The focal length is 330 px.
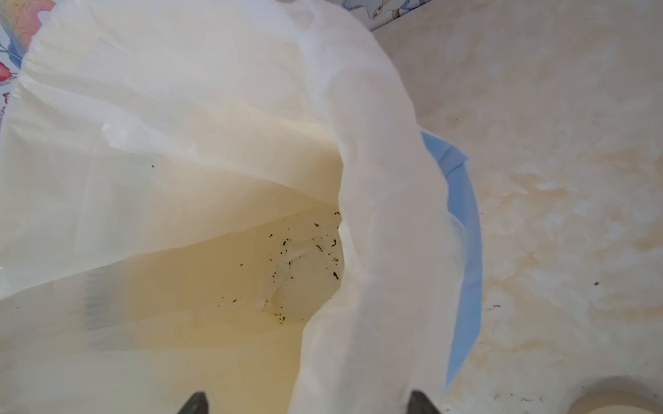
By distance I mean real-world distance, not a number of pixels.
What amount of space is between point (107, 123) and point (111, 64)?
0.046m

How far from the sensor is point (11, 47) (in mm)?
338

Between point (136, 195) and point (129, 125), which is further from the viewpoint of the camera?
point (136, 195)

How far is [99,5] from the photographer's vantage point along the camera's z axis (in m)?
0.156

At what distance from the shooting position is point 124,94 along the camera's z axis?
0.202 m

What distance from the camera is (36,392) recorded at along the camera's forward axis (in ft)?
0.629

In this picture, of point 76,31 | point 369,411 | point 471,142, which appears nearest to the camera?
point 369,411

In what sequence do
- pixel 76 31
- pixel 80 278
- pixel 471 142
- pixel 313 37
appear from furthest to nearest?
pixel 471 142
pixel 80 278
pixel 76 31
pixel 313 37

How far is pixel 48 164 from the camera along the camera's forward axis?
0.686 ft

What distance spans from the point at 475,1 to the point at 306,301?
37.2cm

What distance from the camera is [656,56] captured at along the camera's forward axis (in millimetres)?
318

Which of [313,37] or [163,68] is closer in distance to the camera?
[313,37]

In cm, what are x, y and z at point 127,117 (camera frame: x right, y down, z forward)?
(-13.7, -5.5, 21.7)

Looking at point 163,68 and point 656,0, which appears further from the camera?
point 656,0

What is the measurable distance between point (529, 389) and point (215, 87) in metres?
0.362

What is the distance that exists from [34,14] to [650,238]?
0.589 meters

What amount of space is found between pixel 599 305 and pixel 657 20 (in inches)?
9.30

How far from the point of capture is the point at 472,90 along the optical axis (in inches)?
14.81

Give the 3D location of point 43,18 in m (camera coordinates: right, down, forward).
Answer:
(-0.284, -0.172, 0.316)

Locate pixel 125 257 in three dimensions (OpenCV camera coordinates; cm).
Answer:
(-16.9, 3.9, 25.9)

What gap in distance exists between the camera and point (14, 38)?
1.074 feet

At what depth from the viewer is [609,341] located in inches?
11.91

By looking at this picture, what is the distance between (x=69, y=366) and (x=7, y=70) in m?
0.347
